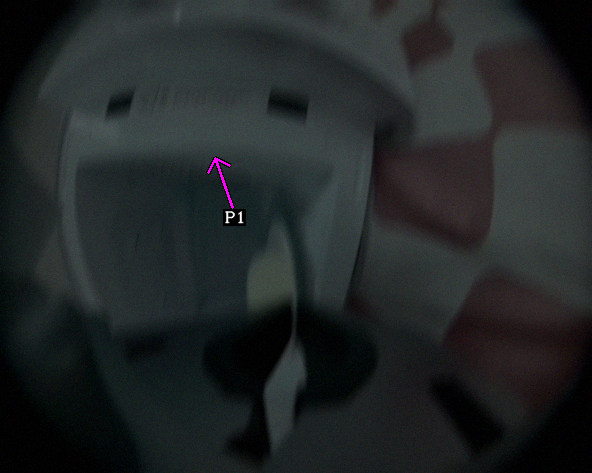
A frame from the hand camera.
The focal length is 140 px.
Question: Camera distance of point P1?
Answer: Point P1 sits about 7.5 cm away.

